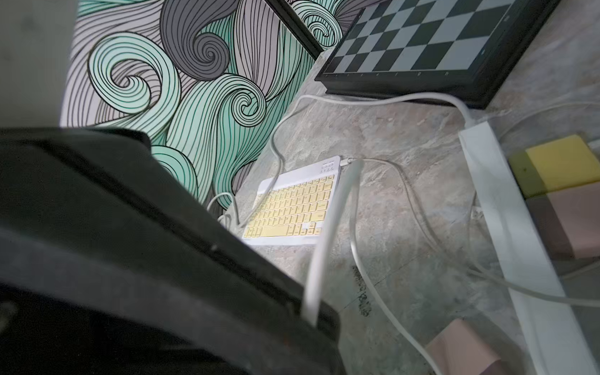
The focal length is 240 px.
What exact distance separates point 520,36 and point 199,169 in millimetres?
670

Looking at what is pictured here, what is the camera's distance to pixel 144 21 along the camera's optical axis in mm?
544

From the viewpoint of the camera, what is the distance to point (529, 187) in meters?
0.184

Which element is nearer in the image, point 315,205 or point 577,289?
point 577,289

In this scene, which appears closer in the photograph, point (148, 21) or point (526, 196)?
point (526, 196)

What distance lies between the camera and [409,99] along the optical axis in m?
0.356

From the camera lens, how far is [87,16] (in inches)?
19.60

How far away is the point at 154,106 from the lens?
0.589 meters

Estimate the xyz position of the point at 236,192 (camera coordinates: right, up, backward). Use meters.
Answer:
(-0.196, -0.016, -0.743)

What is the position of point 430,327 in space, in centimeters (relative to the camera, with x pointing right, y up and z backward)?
(11.5, -11.5, -20.9)

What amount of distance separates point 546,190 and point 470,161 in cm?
5.2

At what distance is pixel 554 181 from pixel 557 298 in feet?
0.278

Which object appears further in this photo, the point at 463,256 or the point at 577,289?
the point at 463,256

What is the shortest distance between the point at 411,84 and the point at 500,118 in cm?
11.3

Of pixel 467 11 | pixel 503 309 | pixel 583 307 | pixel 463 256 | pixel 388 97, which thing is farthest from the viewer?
pixel 388 97

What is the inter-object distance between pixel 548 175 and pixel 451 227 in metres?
0.081

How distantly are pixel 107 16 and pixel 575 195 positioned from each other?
769mm

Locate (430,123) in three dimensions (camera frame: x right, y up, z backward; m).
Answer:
(0.170, 0.078, -0.313)

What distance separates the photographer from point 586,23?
0.230 metres

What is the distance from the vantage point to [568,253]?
16.2 cm

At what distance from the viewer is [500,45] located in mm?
248

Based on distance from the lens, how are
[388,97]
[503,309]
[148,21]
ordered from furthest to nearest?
[148,21] → [388,97] → [503,309]
